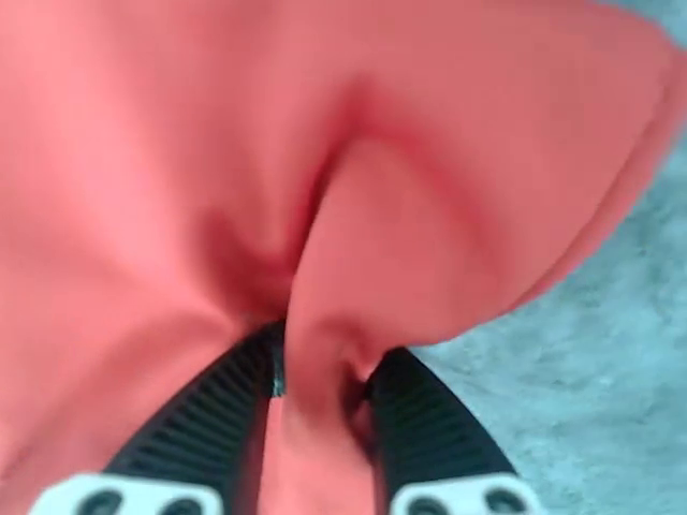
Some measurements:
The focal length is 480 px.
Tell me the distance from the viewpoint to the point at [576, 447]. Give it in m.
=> 0.139 m, roughly.
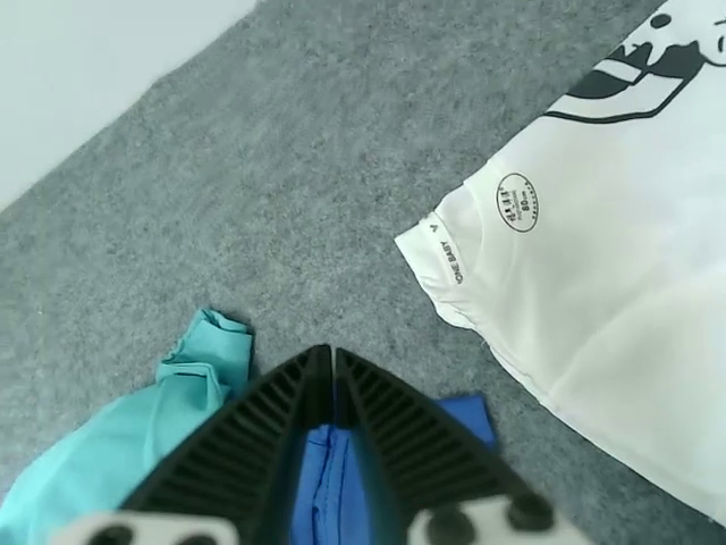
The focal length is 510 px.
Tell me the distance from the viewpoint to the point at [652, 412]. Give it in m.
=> 0.239 m, roughly.
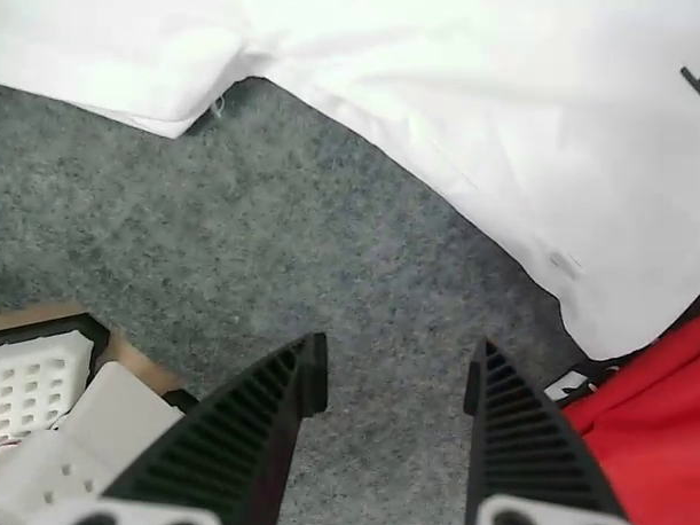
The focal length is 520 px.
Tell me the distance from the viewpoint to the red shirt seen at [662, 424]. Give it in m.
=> 0.207 m, roughly.
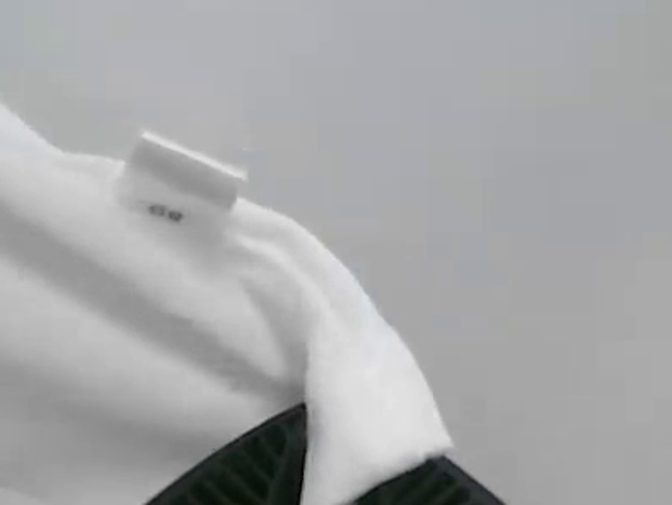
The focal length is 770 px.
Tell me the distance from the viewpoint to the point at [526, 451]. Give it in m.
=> 0.409 m, roughly.
